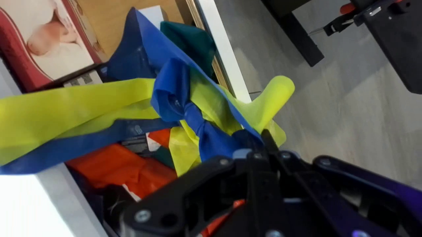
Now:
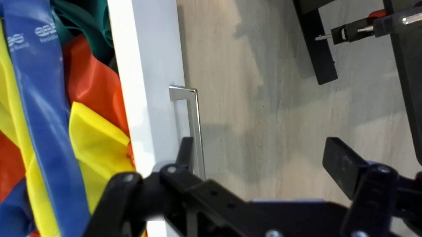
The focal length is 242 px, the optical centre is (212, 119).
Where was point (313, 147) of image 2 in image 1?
[324, 120]
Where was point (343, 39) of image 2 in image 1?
[333, 31]
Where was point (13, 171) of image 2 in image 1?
[162, 183]
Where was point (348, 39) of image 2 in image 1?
[337, 30]
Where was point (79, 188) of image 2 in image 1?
hidden
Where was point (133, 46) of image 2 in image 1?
[238, 75]
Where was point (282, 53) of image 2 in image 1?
[272, 52]
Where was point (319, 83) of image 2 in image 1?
[311, 65]
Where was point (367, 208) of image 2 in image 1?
on the gripper
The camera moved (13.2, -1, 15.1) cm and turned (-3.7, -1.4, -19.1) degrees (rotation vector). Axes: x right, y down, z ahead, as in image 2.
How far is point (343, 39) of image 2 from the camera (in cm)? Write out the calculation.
In image 1: (333, 31)
Lens distortion: small
With the camera's turn undone = (333, 31) rotated by (3.7, 1.4, 19.1) degrees = (369, 59)
Parallax in x = 369 - 343 = 26 px
Pixels from centre = 369 - 212 = 157 px
Depth = (focal length * move right - pixels from centre * move ahead) / parallax = (242 * 13.2 - 157 * 15.1) / 26 = (3194.4 - 2370.7) / 26 = 823.7 / 26 = 31.7 cm
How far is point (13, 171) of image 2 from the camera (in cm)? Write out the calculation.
In image 1: (162, 183)
Lens distortion: small
With the camera's turn undone = (162, 183) rotated by (3.7, 1.4, 19.1) degrees = (153, 148)
Parallax in x = 153 - 13 = 140 px
Pixels from centre = 153 - 212 = -59 px
Depth = (focal length * move right - pixels from centre * move ahead) / parallax = (242 * 13.2 - (-59) * 15.1) / 140 = (3194.4 - (-890.9)) / 140 = 4085.3 / 140 = 29.2 cm
